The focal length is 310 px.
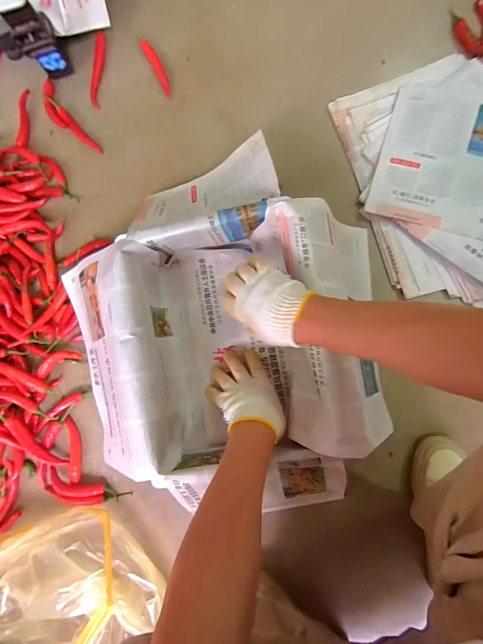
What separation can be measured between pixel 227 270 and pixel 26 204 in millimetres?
462

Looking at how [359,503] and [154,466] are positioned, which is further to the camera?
[359,503]

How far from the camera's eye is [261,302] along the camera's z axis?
1.368 feet

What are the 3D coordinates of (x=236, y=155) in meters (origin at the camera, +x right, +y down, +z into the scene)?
(-0.009, -0.315, 0.583)

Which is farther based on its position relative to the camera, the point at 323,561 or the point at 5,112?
the point at 5,112

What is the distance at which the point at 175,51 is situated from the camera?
2.186 feet

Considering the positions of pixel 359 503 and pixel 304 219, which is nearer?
pixel 304 219

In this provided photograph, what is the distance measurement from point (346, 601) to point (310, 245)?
24.83 inches

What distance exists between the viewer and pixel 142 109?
2.208ft

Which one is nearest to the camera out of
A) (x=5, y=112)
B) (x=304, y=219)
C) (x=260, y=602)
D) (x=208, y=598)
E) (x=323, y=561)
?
(x=208, y=598)

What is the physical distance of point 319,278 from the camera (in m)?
0.45

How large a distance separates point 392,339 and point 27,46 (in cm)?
87.0

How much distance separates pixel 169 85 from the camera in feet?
2.18

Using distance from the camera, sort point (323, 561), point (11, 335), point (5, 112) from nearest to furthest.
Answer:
point (323, 561) → point (11, 335) → point (5, 112)

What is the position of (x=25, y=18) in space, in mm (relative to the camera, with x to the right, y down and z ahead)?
(-403, -566, 574)

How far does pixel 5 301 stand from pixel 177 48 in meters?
0.65

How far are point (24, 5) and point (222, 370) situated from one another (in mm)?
743

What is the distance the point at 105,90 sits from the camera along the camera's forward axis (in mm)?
682

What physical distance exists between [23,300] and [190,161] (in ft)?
1.50

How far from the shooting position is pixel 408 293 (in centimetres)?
57.1

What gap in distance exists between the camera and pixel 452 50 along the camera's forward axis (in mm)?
619

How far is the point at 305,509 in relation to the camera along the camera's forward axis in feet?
1.94

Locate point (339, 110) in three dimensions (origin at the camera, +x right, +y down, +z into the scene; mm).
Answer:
(196, -423, 614)
